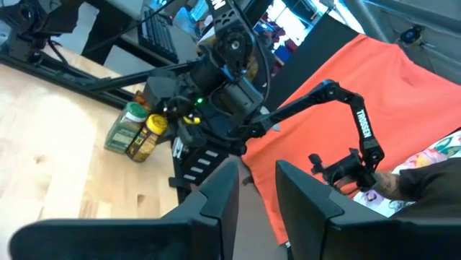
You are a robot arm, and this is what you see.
Query: Pushing the yellow-lidded spice jar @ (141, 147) from its right side in the image, would it travel toward the edge or the middle of the photo?
Result: the edge
Query: To set a cup down right next to the yellow-lidded spice jar, which side of the image should it go on, left or right?
Result: left
